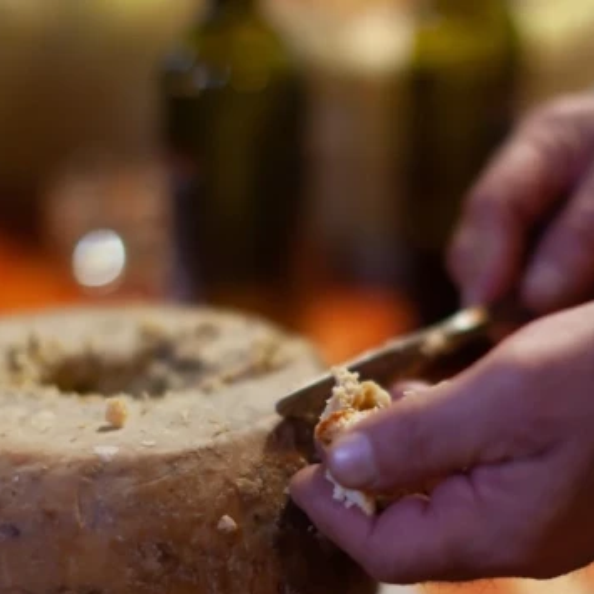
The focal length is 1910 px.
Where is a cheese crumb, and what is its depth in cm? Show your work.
Position in the image: (345, 417)
Endpoints: (348, 507), (350, 370)
Size in the image = √((350 − 348)² + (507 − 370)²) = 137 px
Real size ≈ 4.6 cm
Depth = focal length × real size / size in the image = 1910 × 4.6 / 137 = 64.1 cm
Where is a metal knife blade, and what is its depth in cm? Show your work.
Position in the image: (392, 360)
Endpoints: (278, 412), (492, 315)
Size in the image = √((492 − 278)² + (412 − 315)²) = 235 px
Real size ≈ 8.7 cm
Depth = focal length × real size / size in the image = 1910 × 8.7 / 235 = 70.7 cm
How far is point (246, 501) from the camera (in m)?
0.626
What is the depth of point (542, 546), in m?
0.605
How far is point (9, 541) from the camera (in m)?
0.602
